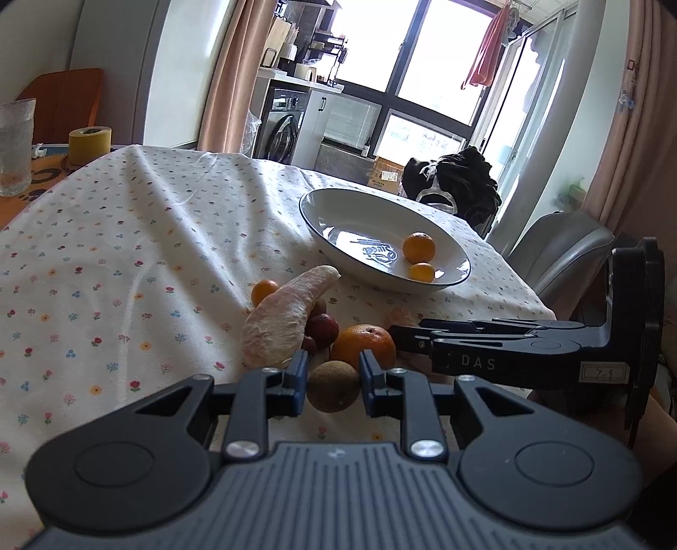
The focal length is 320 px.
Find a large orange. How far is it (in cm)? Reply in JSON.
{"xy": [356, 339], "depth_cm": 19.7}
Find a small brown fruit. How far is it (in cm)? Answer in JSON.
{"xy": [332, 388], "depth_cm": 12.5}
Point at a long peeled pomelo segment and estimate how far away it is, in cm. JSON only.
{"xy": [273, 329], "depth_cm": 18.3}
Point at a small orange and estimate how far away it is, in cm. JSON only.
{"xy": [419, 245], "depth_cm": 35.5}
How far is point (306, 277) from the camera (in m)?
0.218
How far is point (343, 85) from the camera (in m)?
2.472
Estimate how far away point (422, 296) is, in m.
0.323
